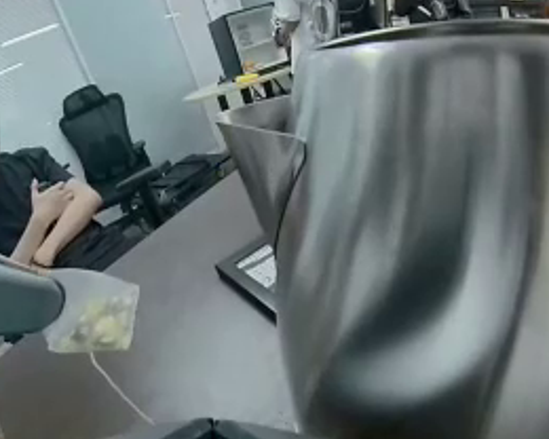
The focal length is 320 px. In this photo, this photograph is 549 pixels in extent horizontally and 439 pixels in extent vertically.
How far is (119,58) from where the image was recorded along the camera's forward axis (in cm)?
261.1

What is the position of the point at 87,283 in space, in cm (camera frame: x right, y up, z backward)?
(-9.4, -3.0, -14.1)

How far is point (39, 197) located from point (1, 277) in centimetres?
109.3

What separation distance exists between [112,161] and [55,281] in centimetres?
246.2

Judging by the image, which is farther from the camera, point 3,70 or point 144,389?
point 3,70

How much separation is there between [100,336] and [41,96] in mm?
2799

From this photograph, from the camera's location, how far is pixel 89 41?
2373 millimetres

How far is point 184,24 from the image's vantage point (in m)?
3.155

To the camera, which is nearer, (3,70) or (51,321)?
(51,321)

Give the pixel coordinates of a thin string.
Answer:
(119, 391)

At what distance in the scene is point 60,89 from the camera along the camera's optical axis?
220.3cm

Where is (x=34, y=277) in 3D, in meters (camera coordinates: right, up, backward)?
(-0.104, -0.022, -0.114)

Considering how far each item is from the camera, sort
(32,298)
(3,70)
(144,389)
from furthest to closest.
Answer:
(3,70) > (144,389) > (32,298)

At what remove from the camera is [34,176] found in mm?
1012

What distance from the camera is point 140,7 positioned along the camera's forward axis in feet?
8.977

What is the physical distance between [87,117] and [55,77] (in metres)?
0.488

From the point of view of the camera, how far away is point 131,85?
2.728 metres

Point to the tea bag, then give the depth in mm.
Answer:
(91, 311), 138 mm

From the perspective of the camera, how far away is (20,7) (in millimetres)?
1880
